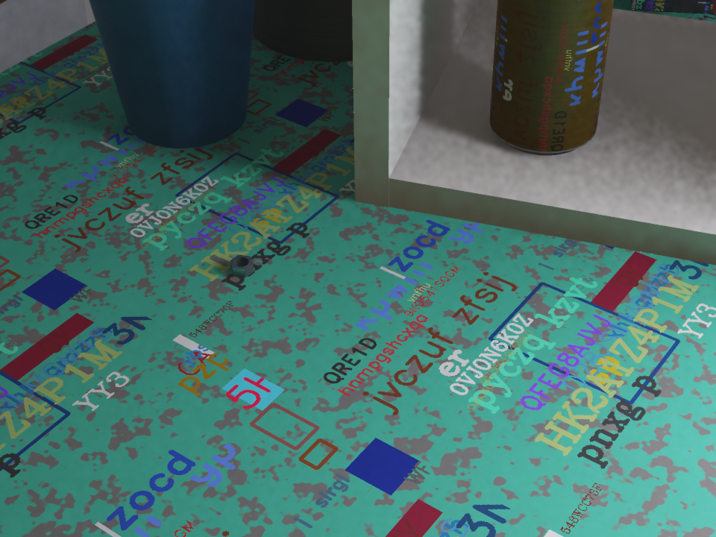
| farthest of the surface at 101,64 and the surface at 233,41 | the surface at 101,64 |
| the surface at 233,41 ↔ the nut near 244,263 distance | 11.9 cm |
| true distance the surface at 400,206 to the surface at 348,4 | 14.9 cm |
| the nut near 244,263 depth from viewpoint | 55.5 cm |
| the surface at 400,206 depth value | 58.8 cm |
| 3D dist the surface at 91,52 to the surface at 432,167 | 24.0 cm |
| camera range to the surface at 432,167 | 58.6 cm |
